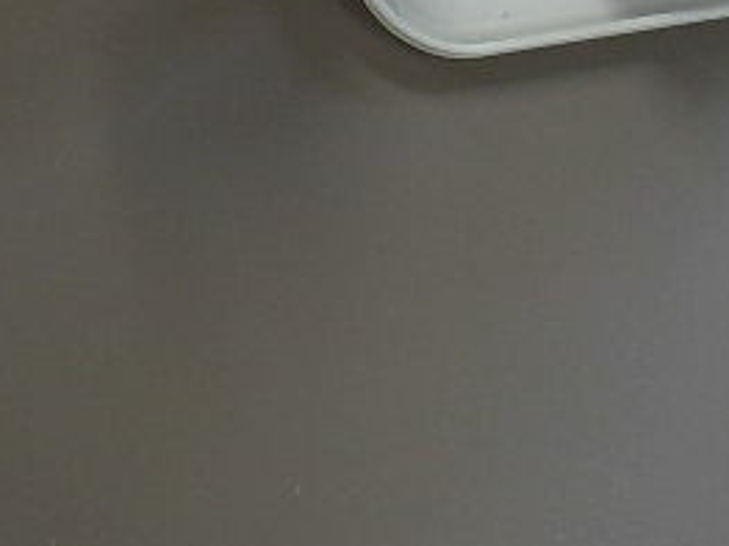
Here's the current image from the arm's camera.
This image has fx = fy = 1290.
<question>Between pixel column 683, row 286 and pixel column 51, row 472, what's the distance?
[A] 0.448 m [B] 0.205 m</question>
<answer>[B] 0.205 m</answer>
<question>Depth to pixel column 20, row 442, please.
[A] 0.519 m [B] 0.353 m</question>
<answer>[B] 0.353 m</answer>
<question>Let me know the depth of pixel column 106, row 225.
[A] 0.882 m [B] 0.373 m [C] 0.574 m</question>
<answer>[B] 0.373 m</answer>
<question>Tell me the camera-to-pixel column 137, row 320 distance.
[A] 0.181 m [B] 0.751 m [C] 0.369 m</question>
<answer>[C] 0.369 m</answer>
